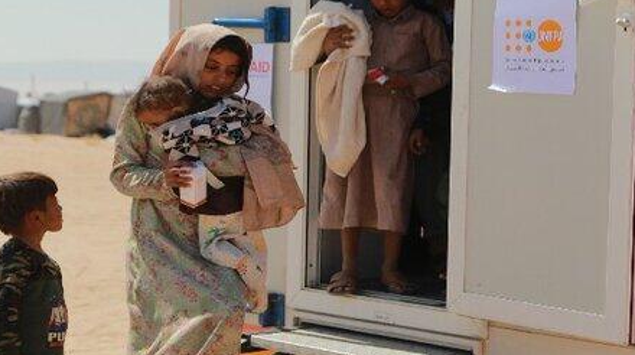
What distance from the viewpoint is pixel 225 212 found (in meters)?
5.25

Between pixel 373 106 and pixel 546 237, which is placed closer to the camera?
pixel 546 237

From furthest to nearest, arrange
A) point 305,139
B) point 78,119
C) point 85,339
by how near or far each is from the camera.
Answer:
point 78,119 → point 85,339 → point 305,139

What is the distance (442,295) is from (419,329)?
414 millimetres

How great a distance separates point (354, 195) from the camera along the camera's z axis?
240 inches

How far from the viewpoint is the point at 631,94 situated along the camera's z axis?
4.80m

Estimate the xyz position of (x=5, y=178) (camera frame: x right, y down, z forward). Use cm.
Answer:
(-99, 0, 530)

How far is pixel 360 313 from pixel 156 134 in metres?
1.08

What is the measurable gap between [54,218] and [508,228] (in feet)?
4.78

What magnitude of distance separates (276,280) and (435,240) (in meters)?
0.86

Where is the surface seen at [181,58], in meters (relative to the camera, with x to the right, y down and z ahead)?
(-0.43, -0.38, 5.32)

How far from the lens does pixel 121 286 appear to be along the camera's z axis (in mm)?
11949

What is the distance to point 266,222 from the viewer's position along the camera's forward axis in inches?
208

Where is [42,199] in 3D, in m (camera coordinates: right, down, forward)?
(-0.88, 0.07, 5.31)

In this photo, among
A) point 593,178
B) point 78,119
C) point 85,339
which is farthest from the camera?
point 78,119

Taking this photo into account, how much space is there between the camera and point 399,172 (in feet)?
20.1

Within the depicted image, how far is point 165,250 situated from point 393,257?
3.82ft

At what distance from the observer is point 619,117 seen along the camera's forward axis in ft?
15.9

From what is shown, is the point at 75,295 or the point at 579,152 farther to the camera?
the point at 75,295

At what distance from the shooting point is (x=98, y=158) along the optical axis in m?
23.2

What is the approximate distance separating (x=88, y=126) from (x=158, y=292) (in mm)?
23156

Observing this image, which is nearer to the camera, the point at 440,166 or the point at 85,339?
the point at 440,166

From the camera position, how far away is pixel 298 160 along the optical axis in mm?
6033
